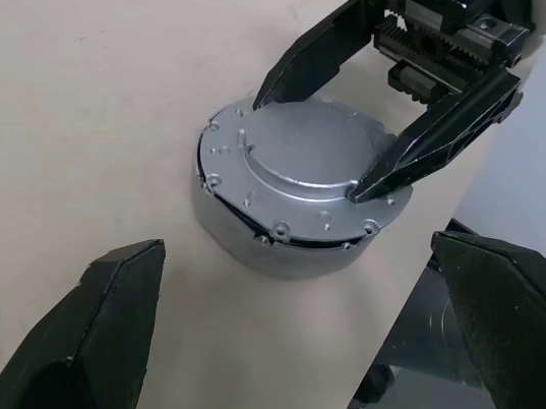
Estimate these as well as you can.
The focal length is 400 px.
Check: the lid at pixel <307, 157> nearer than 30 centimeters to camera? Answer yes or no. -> Yes.
